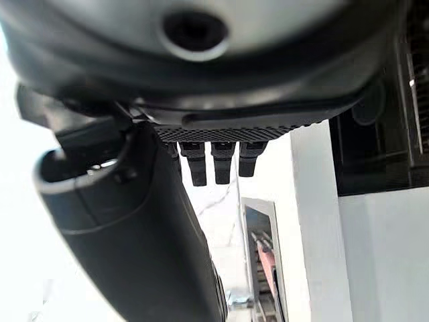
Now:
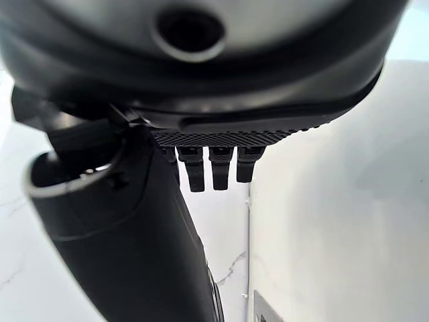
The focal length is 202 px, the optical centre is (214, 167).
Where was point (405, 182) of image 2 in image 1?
hidden
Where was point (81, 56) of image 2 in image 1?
on the gripper
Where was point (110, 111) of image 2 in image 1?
on the gripper
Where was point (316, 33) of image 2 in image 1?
on the gripper
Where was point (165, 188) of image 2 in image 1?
on the gripper
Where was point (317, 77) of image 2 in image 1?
on the gripper
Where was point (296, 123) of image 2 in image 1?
on the gripper
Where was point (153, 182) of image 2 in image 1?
on the gripper
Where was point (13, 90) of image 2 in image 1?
on the gripper
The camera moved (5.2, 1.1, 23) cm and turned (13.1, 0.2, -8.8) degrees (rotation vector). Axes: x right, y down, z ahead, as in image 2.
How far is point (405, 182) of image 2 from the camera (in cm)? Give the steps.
In image 1: hidden, so can't triangulate
Estimated depth ≈ 13.4 cm
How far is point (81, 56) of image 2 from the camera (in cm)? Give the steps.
In image 1: it moves with the camera, so can't triangulate
Estimated depth ≈ 4.4 cm
